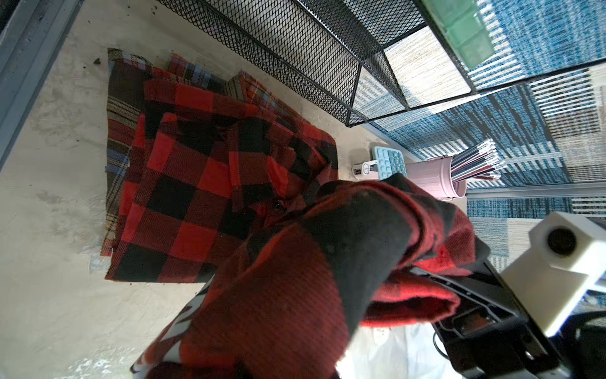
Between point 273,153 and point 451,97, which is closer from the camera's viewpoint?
point 273,153

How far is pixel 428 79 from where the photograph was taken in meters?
0.372

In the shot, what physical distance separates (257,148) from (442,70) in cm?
33.5

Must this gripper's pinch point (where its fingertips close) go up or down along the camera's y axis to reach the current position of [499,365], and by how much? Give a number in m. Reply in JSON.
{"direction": "down", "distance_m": 0.081}

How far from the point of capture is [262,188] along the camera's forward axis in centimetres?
26.2

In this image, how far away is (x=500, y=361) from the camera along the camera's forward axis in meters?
0.165

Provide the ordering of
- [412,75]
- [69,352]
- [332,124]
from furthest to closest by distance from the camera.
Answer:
[332,124] → [412,75] → [69,352]

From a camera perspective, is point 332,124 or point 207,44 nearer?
point 207,44

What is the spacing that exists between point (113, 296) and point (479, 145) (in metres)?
0.652

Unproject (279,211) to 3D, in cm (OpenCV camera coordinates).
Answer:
(-2.0, 3.2, 27.4)

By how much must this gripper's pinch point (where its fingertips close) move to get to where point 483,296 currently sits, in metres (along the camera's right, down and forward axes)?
(0.144, 0.030, 0.067)

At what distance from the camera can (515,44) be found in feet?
0.958

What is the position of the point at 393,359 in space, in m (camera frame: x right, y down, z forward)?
(0.221, 0.368, 0.476)

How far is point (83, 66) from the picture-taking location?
0.233 meters

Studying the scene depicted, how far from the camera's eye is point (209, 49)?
311 mm

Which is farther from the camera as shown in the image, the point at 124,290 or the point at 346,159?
the point at 346,159

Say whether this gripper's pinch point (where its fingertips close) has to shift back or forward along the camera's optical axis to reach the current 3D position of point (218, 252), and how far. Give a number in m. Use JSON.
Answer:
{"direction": "forward", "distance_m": 0.148}

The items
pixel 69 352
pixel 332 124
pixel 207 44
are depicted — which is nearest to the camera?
pixel 69 352

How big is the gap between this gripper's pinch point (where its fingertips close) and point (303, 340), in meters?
0.040

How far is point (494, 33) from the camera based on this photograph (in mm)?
283

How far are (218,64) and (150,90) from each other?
12.5cm

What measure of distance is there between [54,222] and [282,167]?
241mm

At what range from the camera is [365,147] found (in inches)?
19.33

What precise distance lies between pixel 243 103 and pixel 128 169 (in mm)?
145

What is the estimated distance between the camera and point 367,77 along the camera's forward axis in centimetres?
38.9

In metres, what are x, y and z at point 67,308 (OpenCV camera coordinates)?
(-0.225, 0.115, 0.209)

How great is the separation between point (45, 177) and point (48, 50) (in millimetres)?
125
